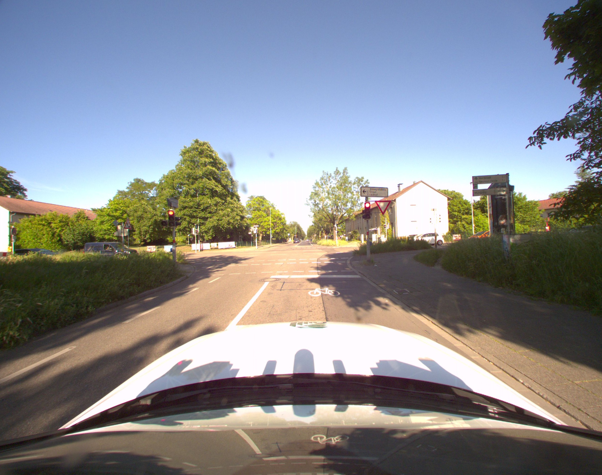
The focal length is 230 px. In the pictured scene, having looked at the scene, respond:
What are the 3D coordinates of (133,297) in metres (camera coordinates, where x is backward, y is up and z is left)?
(-6.27, -1.70, 4.77)

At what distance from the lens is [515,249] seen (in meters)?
5.34

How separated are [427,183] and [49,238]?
58.2 meters

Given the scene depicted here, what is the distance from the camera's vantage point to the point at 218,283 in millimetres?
7999

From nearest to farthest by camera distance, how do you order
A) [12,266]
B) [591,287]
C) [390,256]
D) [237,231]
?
[591,287]
[12,266]
[390,256]
[237,231]

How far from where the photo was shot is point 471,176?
674 centimetres

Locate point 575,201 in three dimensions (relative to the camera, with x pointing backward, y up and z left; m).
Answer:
(-6.75, 1.02, -8.10)

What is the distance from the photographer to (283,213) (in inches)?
2164

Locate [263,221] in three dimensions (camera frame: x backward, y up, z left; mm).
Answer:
(-52811, 3319, 9769)

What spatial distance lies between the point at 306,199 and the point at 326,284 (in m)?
34.1

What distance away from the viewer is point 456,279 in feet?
22.5

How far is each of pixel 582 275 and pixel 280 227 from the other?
2032 inches

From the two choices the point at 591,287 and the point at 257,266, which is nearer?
the point at 591,287

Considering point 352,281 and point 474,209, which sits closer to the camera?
point 352,281

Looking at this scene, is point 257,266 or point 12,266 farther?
point 257,266

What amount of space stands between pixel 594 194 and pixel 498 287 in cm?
416

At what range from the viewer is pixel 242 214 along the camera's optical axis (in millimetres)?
32879

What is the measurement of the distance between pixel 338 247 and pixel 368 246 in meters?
13.8

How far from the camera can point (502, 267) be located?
238 inches

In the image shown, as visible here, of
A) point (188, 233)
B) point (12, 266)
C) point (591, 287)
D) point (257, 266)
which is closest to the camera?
point (591, 287)

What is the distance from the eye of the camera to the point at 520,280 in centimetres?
536

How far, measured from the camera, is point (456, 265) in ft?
25.5

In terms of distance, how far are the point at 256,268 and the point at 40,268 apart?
7155 millimetres
